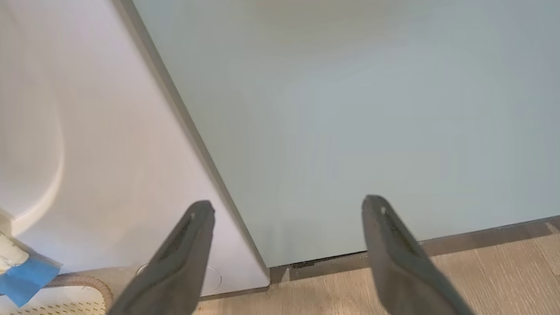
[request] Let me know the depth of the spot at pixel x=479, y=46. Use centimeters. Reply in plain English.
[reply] Looking through the camera, the spot at pixel x=479, y=46 is about 26.4 centimeters away.
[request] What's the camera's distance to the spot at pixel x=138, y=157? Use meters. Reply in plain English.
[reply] In this image, the depth of the spot at pixel x=138, y=157 is roughly 0.323 meters.
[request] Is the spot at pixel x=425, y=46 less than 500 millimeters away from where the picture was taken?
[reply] yes
